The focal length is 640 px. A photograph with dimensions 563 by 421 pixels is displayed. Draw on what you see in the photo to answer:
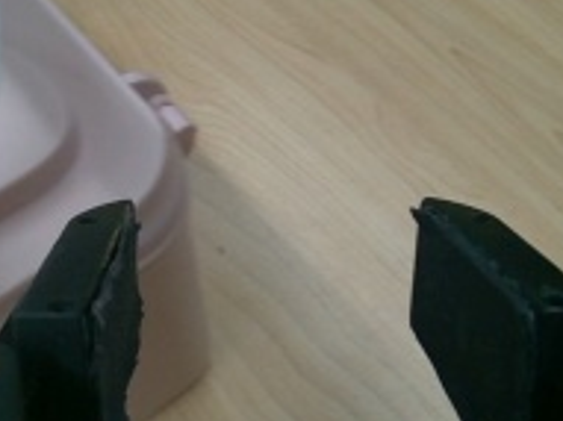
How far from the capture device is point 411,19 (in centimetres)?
39.0

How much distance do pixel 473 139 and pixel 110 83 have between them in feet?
0.722

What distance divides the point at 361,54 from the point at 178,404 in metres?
0.222

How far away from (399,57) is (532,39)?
7.8 cm

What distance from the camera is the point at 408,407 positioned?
269mm

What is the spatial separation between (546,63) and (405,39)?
0.078m

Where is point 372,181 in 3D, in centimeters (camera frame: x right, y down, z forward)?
(4.5, -1.5, 32.8)

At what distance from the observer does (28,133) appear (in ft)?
0.539

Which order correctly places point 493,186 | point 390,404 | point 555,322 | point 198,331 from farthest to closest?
1. point 493,186
2. point 390,404
3. point 198,331
4. point 555,322

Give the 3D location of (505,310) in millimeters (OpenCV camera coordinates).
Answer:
(27, 12, 79)

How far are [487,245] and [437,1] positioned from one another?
0.343 meters

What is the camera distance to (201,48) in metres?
0.377

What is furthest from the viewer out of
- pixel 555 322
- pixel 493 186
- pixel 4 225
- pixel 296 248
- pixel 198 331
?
pixel 493 186

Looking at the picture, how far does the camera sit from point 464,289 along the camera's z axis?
0.089 metres

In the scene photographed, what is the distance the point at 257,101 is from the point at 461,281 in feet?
0.906

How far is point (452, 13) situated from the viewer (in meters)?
0.393

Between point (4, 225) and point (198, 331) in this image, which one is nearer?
point (4, 225)

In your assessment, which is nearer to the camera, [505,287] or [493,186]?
[505,287]

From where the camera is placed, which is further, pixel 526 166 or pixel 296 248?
pixel 526 166

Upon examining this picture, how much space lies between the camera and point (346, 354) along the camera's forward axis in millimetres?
280

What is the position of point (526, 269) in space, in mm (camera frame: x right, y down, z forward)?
(30, 7, 83)

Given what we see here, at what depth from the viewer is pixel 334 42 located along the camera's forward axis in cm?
38.0

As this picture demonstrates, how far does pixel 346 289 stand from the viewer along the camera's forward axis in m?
0.296
